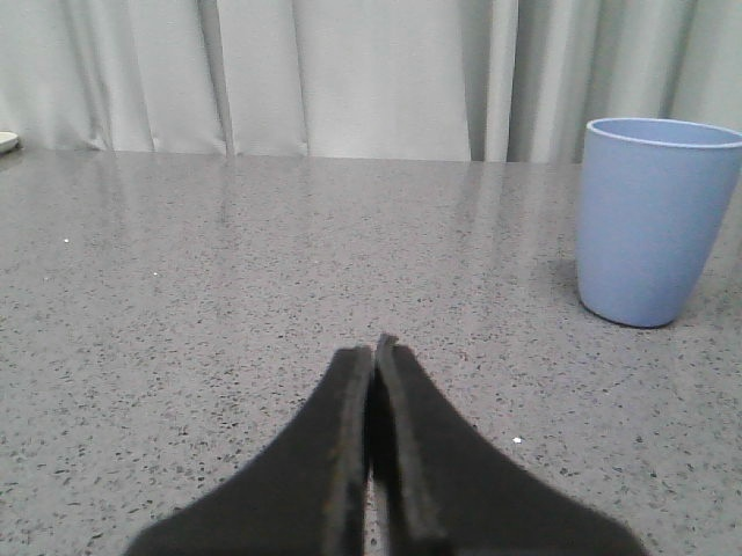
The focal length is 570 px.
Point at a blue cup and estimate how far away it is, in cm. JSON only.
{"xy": [655, 220], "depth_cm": 28.5}
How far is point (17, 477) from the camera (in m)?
0.208
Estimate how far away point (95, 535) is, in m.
0.186
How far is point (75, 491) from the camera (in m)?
0.203
